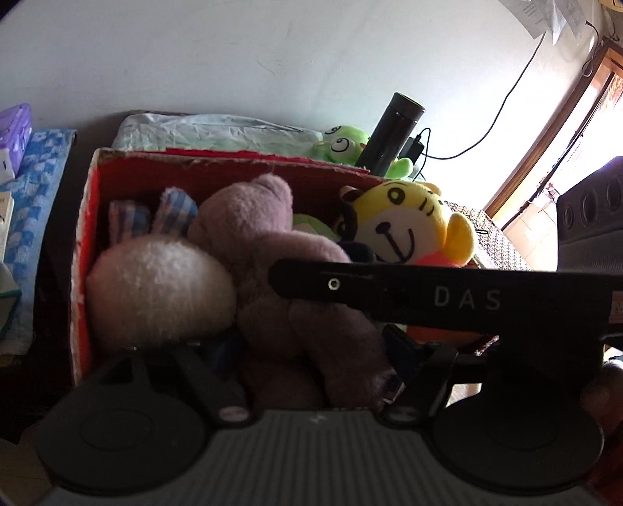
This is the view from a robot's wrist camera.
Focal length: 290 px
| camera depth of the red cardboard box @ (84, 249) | 9.5 cm |
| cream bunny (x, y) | (156, 288) |
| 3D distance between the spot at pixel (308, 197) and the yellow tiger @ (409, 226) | 8.9 cm |
